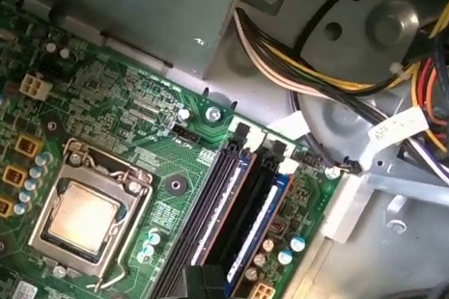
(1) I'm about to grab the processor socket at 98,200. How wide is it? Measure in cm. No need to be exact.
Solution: 5 cm.
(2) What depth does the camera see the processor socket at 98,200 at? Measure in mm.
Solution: 207 mm.
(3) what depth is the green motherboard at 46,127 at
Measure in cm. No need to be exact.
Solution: 21 cm.
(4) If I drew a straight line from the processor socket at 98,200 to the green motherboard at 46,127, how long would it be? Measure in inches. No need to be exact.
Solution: 2 in.
